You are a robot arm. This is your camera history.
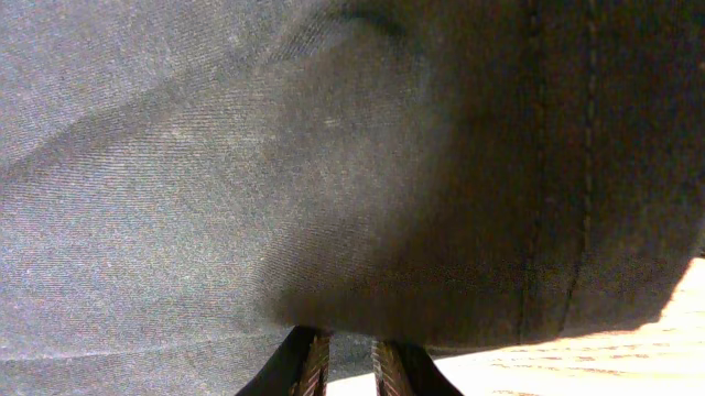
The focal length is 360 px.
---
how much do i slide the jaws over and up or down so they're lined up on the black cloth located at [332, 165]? 0.004 m left, then 0.045 m up.
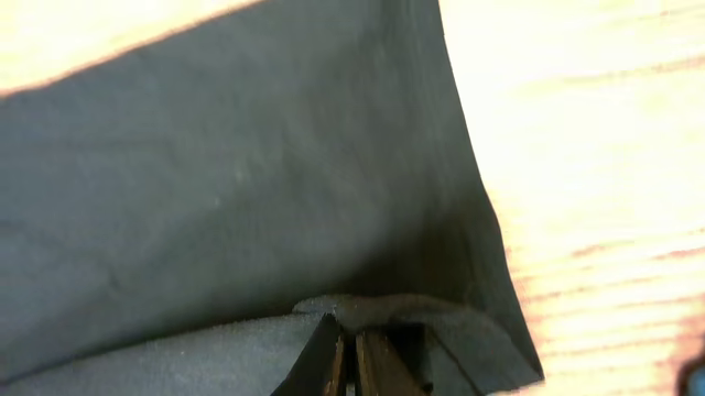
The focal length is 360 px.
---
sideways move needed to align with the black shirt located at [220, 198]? 0.081 m left.
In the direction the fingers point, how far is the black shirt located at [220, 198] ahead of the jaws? Approximately 0.131 m.
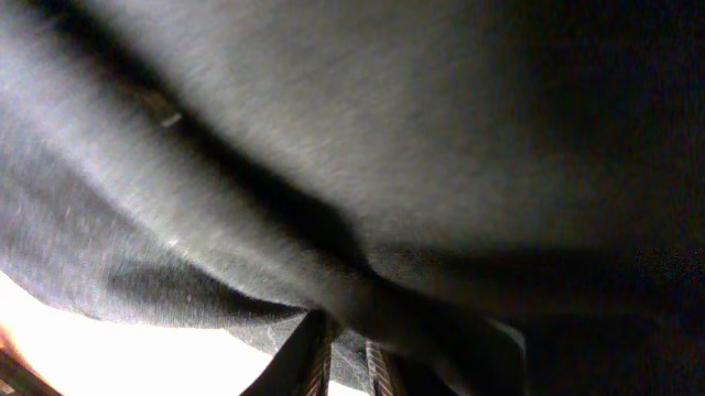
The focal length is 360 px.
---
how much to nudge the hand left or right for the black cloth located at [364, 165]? 0.003 m right.
